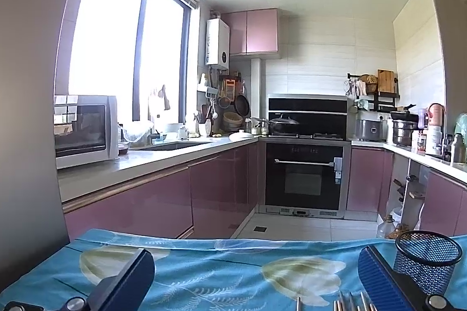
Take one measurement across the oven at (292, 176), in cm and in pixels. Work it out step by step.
Actual size ~ 83.8 cm
Edges: (263, 174), (347, 180)
Size in the image = sqrt((347 - 263)**2 + (180 - 174)**2) = 84 px
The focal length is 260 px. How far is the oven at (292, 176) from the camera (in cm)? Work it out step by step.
Distance = focal length * actual size / size in the image = 260 * 83.8 / 84 = 259.4 cm
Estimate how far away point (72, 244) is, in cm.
39.7
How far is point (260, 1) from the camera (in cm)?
223.6
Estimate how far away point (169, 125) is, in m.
1.834
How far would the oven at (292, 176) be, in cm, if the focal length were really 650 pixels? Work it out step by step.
Distance = focal length * actual size / size in the image = 650 * 83.8 / 84 = 648.5 cm
